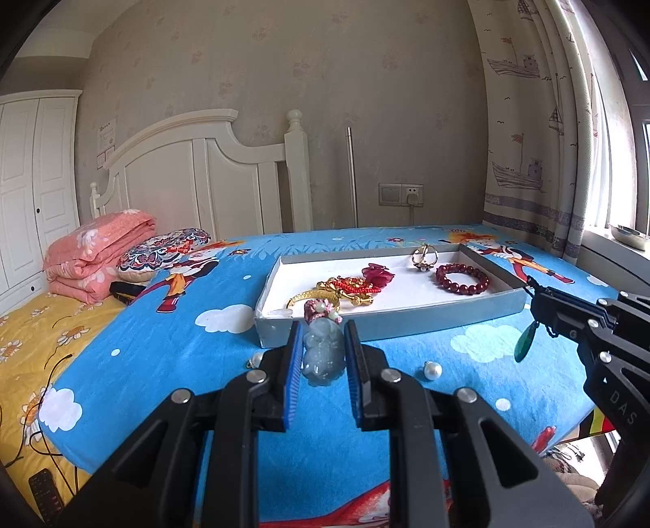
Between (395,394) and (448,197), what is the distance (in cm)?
97.4

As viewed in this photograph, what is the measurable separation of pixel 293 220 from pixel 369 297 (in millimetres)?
723

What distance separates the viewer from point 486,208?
0.661 meters

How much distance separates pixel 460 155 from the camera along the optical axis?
799mm

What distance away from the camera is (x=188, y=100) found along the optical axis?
87.6 centimetres

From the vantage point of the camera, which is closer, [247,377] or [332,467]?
[247,377]

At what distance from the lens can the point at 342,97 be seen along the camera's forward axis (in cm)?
80.2

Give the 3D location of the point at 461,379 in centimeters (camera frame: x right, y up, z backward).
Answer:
(10.4, -8.5, -15.7)

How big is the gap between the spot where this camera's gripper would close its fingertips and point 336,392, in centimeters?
6.4

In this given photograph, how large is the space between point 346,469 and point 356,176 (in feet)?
3.039

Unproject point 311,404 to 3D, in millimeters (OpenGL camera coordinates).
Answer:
(-9, -94, -154)

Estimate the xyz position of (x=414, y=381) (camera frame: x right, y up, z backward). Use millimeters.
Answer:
(30, -38, -74)

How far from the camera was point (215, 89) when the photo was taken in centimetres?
84.6

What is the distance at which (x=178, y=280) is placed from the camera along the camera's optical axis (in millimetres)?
380

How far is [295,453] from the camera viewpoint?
4.63 inches

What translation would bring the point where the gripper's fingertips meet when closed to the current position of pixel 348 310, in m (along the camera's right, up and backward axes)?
(0.026, -0.011, -0.135)

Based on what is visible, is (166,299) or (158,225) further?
(158,225)

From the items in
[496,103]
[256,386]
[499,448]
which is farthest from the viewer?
[496,103]

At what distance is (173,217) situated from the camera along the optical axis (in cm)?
104.2

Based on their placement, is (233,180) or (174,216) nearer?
(233,180)

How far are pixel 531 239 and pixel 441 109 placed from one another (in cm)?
58.8

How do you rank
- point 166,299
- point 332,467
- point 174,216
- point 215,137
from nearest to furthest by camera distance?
1. point 332,467
2. point 166,299
3. point 215,137
4. point 174,216

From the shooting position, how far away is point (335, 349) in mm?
116

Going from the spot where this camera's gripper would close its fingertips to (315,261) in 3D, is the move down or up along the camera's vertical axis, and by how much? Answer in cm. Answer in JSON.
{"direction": "up", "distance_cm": 4.3}

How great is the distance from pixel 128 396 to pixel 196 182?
40.70 inches

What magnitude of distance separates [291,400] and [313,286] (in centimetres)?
24.8

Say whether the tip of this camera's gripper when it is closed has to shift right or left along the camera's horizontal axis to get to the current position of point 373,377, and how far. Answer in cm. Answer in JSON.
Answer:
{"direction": "right", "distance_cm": 1.7}
